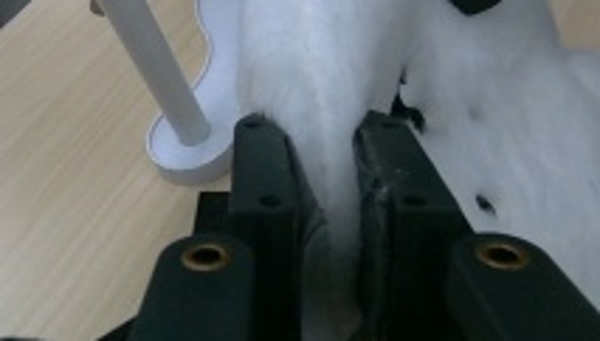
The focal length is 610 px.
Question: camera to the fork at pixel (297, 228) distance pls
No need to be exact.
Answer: Can't see any fork

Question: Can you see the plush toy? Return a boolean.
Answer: True

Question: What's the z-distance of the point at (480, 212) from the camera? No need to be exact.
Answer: Roughly 15 cm

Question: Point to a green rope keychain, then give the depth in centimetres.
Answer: No green rope keychain in view

